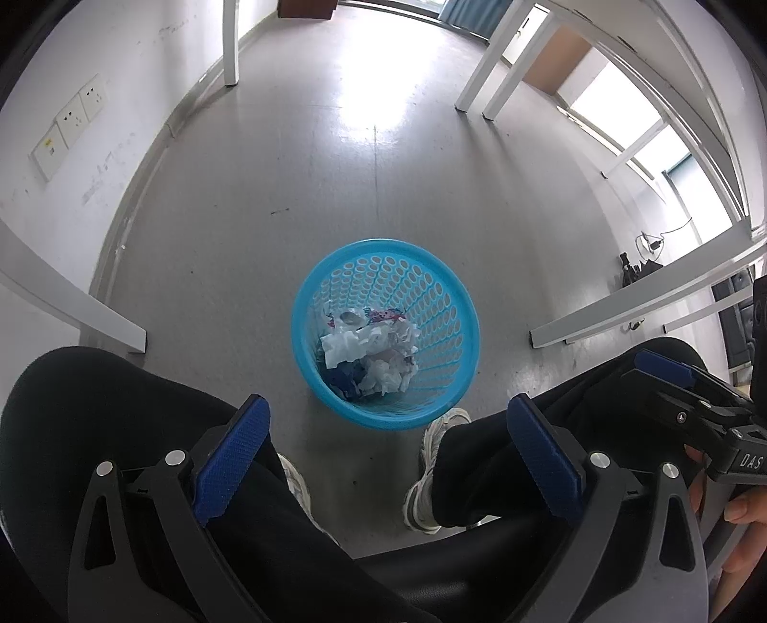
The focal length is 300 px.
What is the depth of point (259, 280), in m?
0.620
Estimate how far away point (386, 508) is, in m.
0.534
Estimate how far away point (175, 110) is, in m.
0.624
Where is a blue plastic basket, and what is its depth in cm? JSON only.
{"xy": [382, 273], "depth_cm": 50.0}
